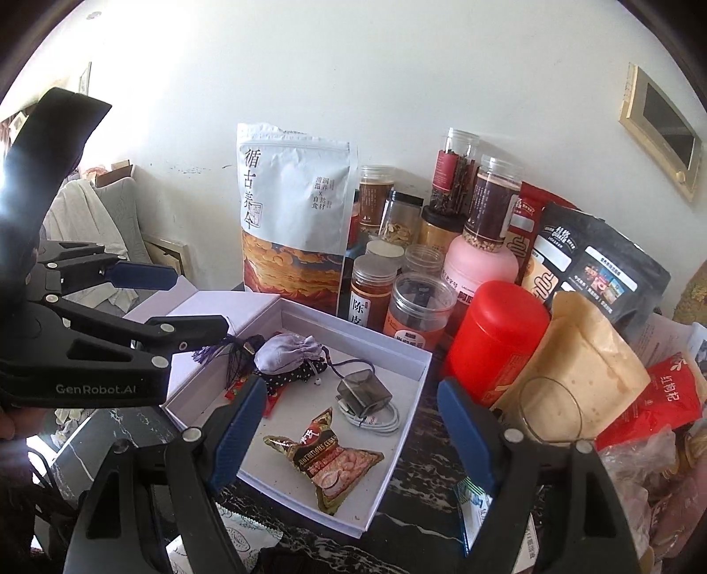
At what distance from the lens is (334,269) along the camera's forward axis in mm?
354

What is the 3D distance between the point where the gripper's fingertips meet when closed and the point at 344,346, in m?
0.25

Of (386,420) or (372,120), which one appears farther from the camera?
(372,120)

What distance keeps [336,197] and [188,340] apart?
0.788 ft

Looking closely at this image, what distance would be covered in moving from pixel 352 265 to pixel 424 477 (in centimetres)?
29.3

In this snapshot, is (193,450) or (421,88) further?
(421,88)

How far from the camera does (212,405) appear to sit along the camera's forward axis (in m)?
0.28

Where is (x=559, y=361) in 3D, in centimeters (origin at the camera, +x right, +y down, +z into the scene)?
(22.7, 6.1, 22.8)

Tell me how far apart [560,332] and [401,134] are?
389 millimetres

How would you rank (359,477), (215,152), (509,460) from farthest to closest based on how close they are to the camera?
(215,152) > (359,477) > (509,460)

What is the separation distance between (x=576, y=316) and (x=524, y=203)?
0.22 metres

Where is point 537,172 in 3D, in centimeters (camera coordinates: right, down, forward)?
(30.3, -21.5, 32.4)

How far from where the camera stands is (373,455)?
0.786 feet

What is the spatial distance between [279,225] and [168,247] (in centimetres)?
76.9

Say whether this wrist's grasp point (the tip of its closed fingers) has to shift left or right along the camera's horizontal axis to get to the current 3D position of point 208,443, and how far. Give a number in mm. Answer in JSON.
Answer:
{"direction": "left", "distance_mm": 45}

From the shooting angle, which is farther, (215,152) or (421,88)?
(215,152)

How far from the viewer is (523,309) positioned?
0.822 feet

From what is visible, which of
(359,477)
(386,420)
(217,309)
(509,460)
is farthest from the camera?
(217,309)

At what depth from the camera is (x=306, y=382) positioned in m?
0.33

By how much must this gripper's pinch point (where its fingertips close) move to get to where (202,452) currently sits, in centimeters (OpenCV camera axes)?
(-4.6, 0.9, -6.4)

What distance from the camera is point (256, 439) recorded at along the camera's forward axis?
0.26 metres

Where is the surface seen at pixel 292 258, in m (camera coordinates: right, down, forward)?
(-0.077, -0.062, 0.348)

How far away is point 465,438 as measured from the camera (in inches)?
3.19

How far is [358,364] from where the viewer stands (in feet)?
1.20

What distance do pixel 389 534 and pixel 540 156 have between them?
54.9 cm

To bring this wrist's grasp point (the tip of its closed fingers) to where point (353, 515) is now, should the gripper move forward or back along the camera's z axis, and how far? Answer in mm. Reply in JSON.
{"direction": "forward", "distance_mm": 76}

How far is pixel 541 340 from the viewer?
21.1 cm
